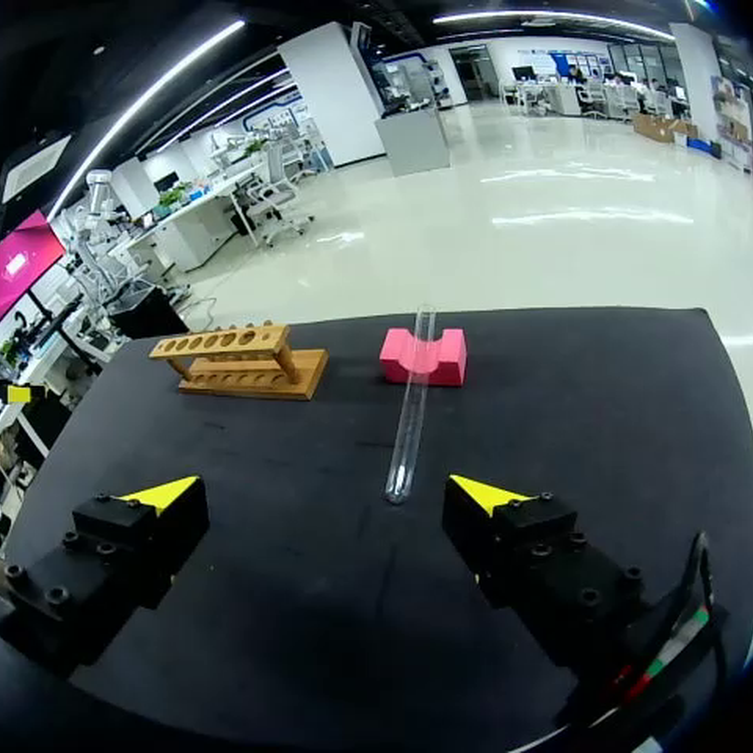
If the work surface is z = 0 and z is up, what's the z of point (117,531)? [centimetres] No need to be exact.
21

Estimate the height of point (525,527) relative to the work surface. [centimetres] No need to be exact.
18

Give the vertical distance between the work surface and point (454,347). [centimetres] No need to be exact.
4

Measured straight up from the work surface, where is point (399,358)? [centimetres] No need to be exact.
3

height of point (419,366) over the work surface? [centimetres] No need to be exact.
2

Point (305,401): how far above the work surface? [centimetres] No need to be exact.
0

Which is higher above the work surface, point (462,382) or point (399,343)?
point (399,343)

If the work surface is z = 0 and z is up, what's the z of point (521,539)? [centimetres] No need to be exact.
18

